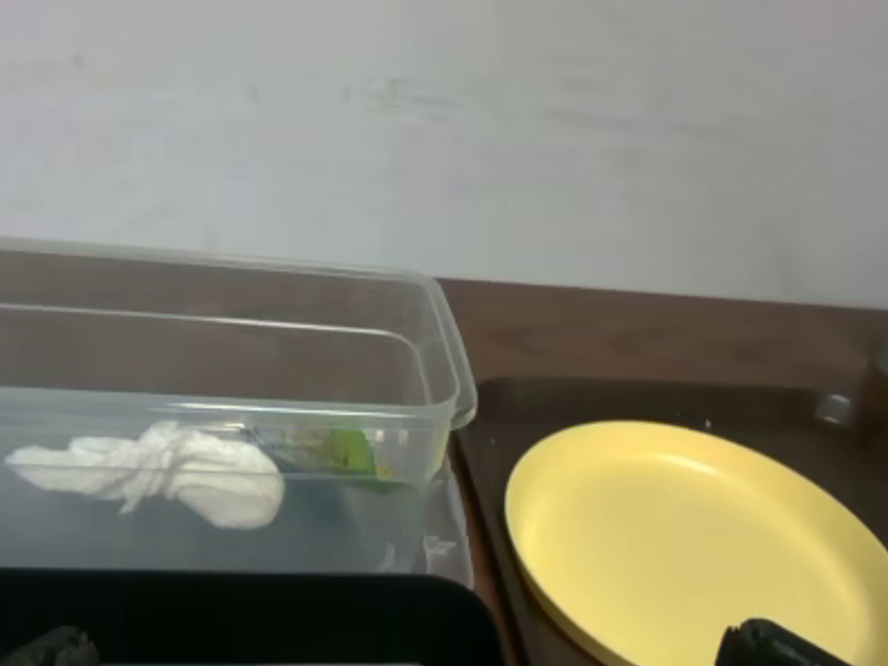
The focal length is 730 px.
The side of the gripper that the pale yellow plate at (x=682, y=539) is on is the right.
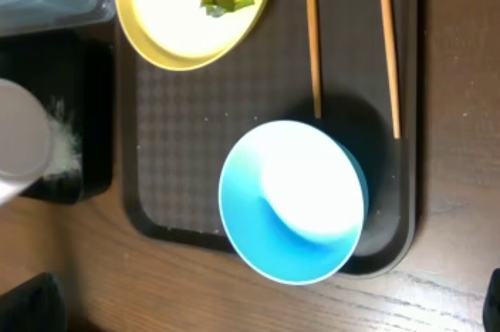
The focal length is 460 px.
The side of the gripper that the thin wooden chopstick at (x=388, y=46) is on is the right.
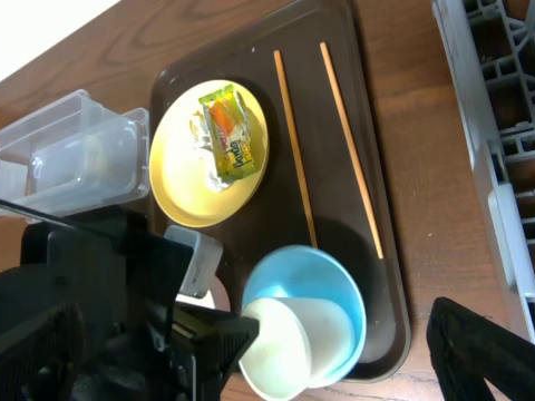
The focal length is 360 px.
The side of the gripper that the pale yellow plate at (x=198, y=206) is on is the left.
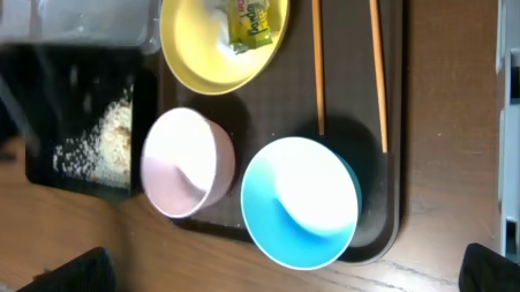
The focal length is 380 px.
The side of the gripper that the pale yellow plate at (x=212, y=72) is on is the left.
